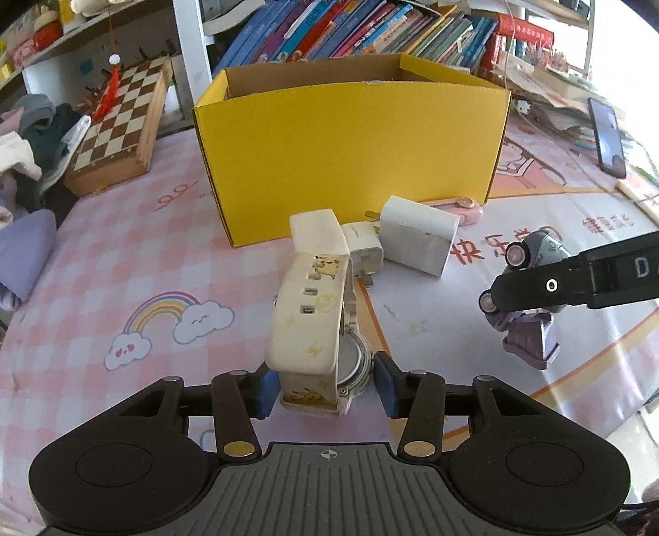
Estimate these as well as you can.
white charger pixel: [416, 237]
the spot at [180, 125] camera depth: 52 cm.
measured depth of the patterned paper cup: Not in frame.
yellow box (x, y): [350, 156]
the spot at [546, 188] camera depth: 30 cm.
